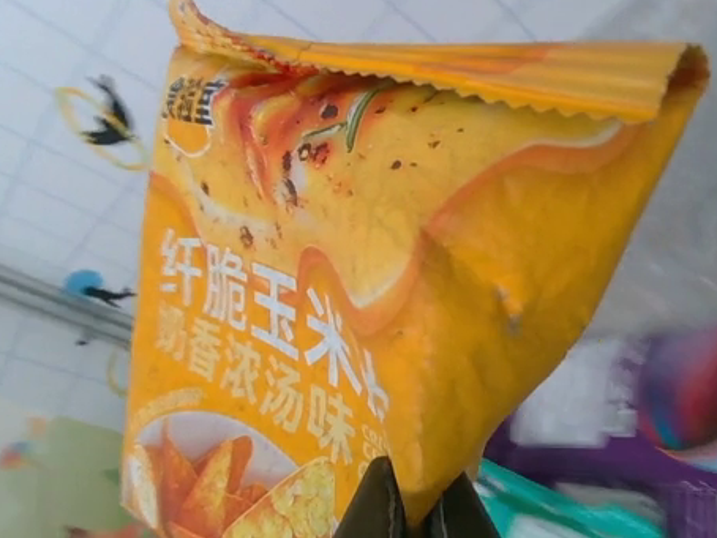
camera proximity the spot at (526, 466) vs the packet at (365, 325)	The packet at (365, 325).
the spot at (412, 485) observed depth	7.9 cm.
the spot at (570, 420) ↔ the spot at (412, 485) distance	22.6 cm.
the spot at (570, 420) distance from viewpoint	28.1 cm.
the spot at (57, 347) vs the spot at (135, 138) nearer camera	The spot at (135, 138).
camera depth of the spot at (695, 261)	29.3 cm.
